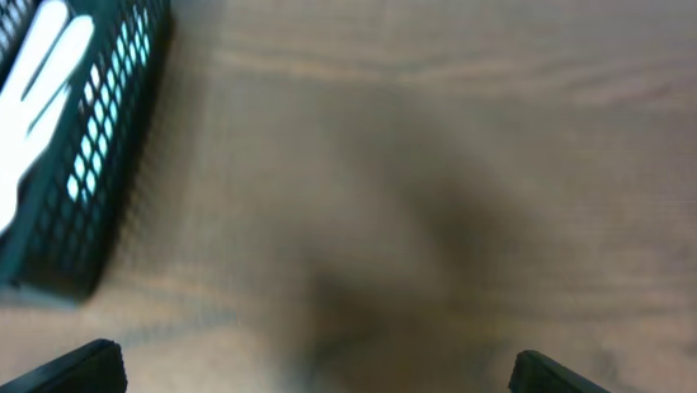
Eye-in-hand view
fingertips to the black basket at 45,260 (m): 0.15
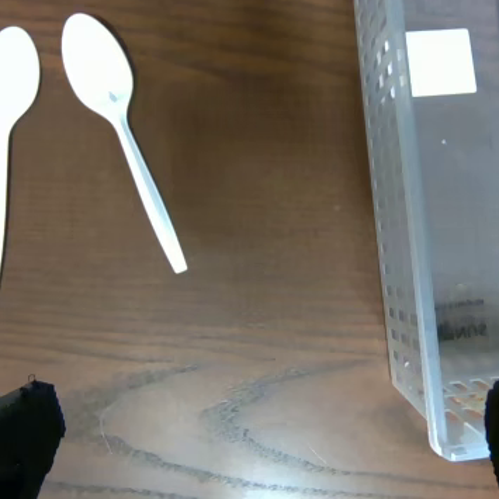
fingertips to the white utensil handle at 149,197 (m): 0.22
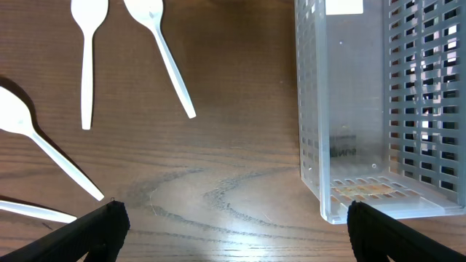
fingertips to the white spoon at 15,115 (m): 0.29
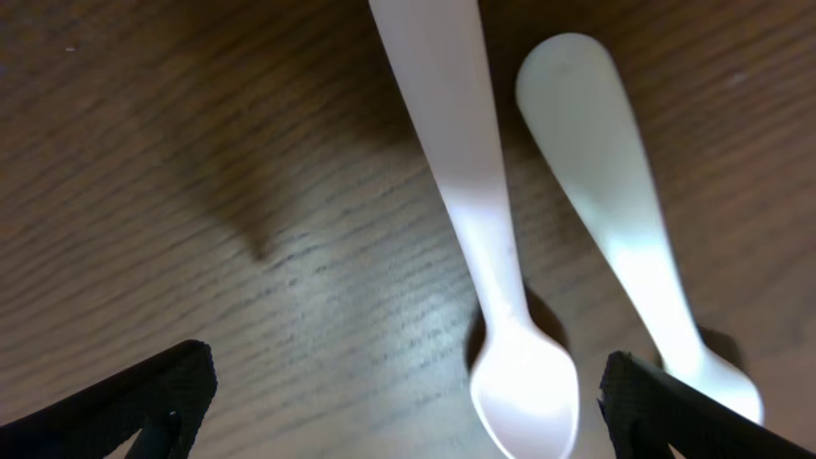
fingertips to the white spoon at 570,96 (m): 0.08
